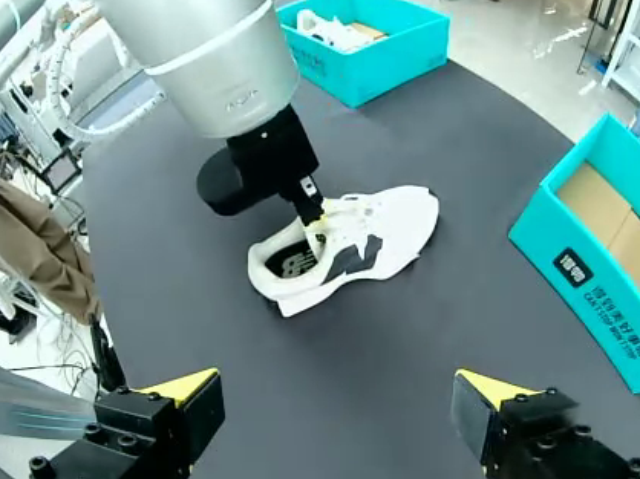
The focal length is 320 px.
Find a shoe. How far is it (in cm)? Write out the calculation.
Location: (362, 239)
Opposite edges: (249, 281), (438, 207)
Size in the image = √((438 - 249)² + (281 - 207)²) = 203 px
Real size ≈ 28.2 cm
Distance from the camera = focal length × real size / size in the image = 320 × 28.2 / 203 = 44.5 cm
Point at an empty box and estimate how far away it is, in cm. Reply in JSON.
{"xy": [614, 283], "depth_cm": 29.8}
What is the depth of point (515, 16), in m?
2.151
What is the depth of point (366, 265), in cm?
43.9
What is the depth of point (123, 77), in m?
0.957
